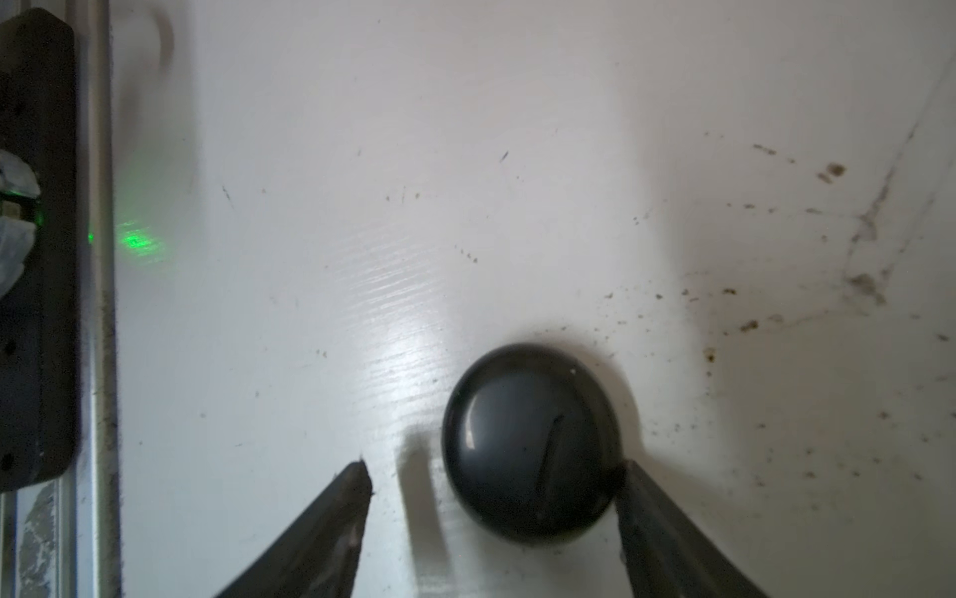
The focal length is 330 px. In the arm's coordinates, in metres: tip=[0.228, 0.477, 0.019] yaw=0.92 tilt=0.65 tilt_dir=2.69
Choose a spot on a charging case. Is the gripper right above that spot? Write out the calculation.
Charging case: at (528, 440)
Going straight down, the gripper lands at: (487, 483)
Error right in the picture ≈ 0.012 m
Error up in the picture ≈ 0.013 m
Picture right, in the arm's axes = (cos(yaw), sin(yaw)) = (cos(0.92), sin(0.92)) = (0.606, 0.796)
Picture up, in the arm's axes = (-sin(yaw), cos(yaw)) = (-0.796, 0.606)
Move = error right × picture right + error up × picture up = 0.012 × (0.606, 0.796) + 0.013 × (-0.796, 0.606) = (-0.003, 0.017) m
Goal = tip + move = (0.228, 0.477) + (-0.003, 0.017) = (0.225, 0.494) m
Distance to move = √((-0.003)² + 0.017²) = 0.017 m
Lined up (within 0.02 m)? 0.017 < 0.02, so yes
